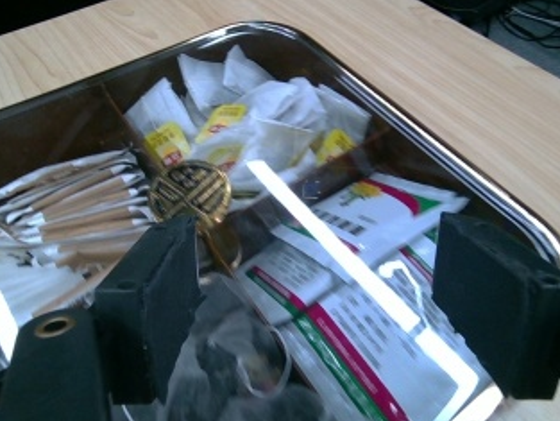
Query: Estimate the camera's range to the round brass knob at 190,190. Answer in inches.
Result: 6.1 in.
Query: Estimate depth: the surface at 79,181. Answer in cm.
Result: 21.3 cm.
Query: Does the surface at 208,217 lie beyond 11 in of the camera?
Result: No.
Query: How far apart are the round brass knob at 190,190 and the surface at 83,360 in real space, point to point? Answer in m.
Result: 0.103 m.
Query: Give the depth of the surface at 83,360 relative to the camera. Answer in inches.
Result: 2.2 in.
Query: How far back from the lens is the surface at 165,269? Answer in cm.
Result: 7.6 cm.
